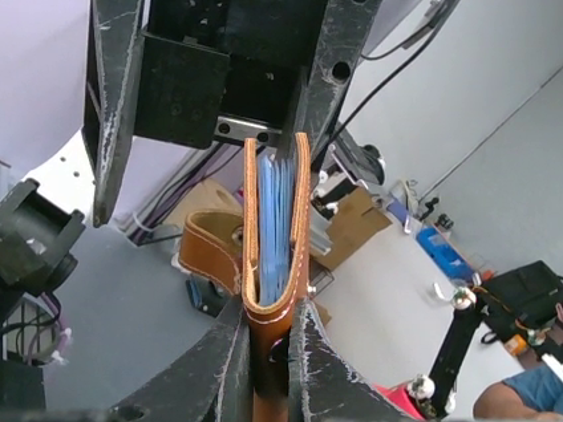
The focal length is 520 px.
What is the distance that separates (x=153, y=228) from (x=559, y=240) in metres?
2.445

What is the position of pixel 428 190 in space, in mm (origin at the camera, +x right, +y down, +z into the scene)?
(920, -128, 3214)

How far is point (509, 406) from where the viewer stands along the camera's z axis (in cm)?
107.2

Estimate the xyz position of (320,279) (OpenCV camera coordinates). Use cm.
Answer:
(23.8, 41.5, 312.2)

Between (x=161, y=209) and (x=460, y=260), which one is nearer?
(x=161, y=209)

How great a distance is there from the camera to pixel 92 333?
60.4 cm

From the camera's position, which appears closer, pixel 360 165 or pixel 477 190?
pixel 360 165

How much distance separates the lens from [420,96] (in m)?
2.733

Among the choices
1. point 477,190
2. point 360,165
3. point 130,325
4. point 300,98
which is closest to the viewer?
point 300,98

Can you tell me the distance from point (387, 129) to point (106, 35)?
8.883 feet

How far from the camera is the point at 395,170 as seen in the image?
3.033 meters

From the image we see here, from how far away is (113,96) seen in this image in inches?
7.56

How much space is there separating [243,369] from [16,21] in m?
0.662

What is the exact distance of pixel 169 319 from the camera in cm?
74.1

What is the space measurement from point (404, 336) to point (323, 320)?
477 millimetres

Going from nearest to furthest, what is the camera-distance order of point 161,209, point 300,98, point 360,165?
1. point 300,98
2. point 360,165
3. point 161,209

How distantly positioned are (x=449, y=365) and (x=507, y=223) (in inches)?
85.14

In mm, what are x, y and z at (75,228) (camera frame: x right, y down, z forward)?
(-180, 16, 457)

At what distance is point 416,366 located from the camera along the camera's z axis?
101.08 inches

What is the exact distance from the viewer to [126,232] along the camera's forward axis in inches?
32.72

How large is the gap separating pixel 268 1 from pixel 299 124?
0.187 feet

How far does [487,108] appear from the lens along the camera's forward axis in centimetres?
297.7

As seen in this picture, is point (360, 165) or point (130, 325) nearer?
point (130, 325)
